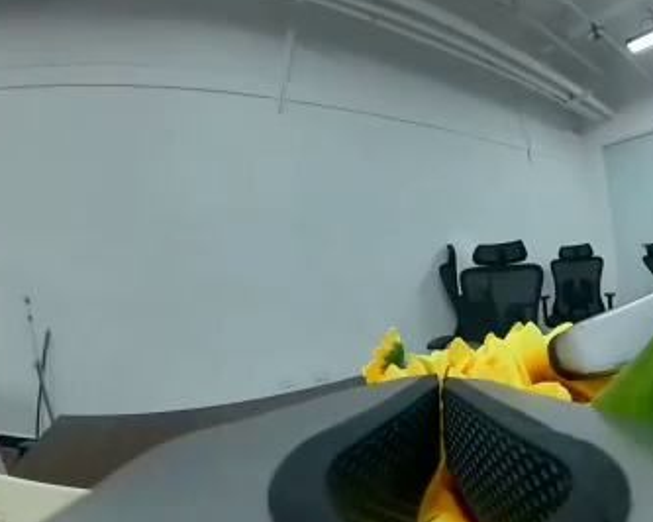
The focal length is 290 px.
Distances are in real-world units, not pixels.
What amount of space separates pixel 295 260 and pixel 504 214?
68.50 inches

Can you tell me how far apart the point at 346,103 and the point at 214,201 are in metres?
1.03

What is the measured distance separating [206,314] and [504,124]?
278.1 centimetres

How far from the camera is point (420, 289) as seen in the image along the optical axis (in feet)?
6.50

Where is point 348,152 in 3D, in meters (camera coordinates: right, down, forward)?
(0.112, -0.699, 1.871)

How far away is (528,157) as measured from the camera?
2.26 m

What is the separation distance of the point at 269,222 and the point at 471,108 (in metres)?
1.89

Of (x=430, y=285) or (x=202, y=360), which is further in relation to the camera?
(x=430, y=285)

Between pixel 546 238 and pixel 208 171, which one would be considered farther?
pixel 546 238

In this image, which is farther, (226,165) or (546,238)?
(546,238)

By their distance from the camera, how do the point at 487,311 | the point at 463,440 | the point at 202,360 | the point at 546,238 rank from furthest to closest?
1. the point at 546,238
2. the point at 202,360
3. the point at 487,311
4. the point at 463,440

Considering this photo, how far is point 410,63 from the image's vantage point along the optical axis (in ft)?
6.49

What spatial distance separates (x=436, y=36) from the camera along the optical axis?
1602 millimetres

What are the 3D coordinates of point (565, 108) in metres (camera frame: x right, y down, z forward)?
(2.755, -1.864, 2.454)

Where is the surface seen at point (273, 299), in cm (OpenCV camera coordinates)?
(-30.0, 21.5, 177.7)

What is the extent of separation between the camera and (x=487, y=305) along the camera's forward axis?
150.9 centimetres

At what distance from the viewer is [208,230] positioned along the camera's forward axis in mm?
1703

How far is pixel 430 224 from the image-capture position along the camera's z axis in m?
2.00

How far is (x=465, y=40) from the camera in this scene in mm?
1594

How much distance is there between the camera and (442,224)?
2.02m

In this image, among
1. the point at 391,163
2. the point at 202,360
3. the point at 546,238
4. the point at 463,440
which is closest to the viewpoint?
the point at 463,440

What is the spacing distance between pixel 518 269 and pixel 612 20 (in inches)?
118.68

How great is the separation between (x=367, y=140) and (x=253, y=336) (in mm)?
1396
